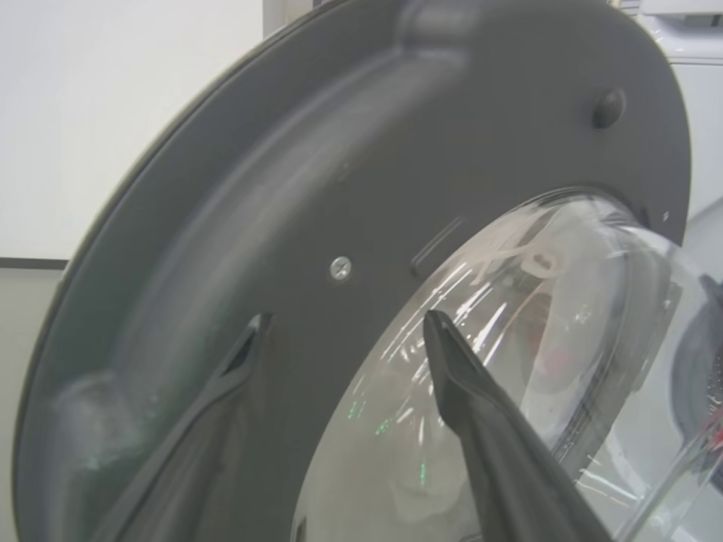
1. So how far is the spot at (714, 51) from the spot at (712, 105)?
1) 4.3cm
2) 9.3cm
1
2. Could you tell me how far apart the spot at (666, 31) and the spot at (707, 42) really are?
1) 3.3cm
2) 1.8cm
1
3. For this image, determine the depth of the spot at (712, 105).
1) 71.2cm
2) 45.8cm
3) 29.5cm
3
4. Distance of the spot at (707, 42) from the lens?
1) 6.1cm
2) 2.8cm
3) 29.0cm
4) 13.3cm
3
